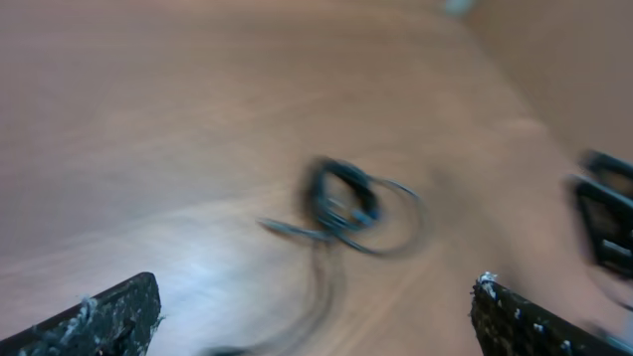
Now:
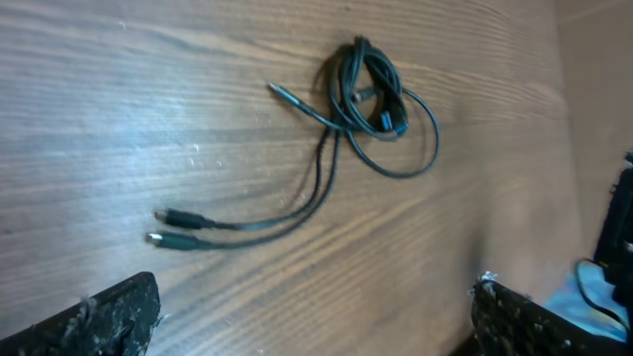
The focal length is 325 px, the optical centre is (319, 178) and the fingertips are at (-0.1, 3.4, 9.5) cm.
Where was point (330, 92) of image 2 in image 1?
[308, 208]
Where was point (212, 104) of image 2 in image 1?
[217, 252]
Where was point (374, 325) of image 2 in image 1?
out of view
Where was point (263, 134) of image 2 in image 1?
[263, 260]
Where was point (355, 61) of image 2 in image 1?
[323, 175]
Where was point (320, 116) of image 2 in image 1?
[306, 230]
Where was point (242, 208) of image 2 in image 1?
[266, 328]
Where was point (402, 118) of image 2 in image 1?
[374, 207]
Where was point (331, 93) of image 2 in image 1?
[309, 209]
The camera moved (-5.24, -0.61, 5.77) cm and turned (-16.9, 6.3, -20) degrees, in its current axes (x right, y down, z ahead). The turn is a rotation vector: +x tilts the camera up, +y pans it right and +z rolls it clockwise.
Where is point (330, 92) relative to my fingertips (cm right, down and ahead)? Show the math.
Same point in image 1: (308, 208)
Lens distortion: small
With the camera's turn undone = (308, 208) rotated by (16.9, -6.3, 20) degrees = (279, 101)
Disparity in x = 279 - 330 = -51 px
Pixels from centre = 279 - 319 = -40 px
Depth = (focal length · move right - pixels from centre · move ahead) / disparity = (325 · (-5.24) - (-40) · 5.77) / (-51) = (-1703 - (-230.8)) / (-51) = -1472.2 / (-51) = 28.9 cm
Right of the camera = (x - centre x) · depth / focal length = (330 - 319) · 28.9 / 325 = 1.0 cm
Down from the camera = (y - centre y) · depth / focal length = (92 - 178) · 28.9 / 325 = -7.6 cm
From the fingertips = (right, down, depth) - fingertips = (1.0, -7.6, 28.9) - (-0.1, 3.4, 9.5) = (1.1, -11.0, 19.4) cm
Is that point where the fingertips would close? no
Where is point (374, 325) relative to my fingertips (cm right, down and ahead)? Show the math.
Same point in image 1: out of view, so can't triangulate
Depth by eye ≈ 32.9 cm
Right of the camera = (x - centre x) · depth / focal length = (374 - 319) · 32.9 / 325 = 5.6 cm
Down from the camera = (y - centre y) · depth / focal length = (325 - 178) · 32.9 / 325 = 14.9 cm
From the fingertips = (right, down, depth) - fingertips = (5.6, 14.9, 32.9) - (-0.1, 3.4, 9.5) = (5.7, 11.5, 23.4) cm
Is that point where the fingertips would close? no
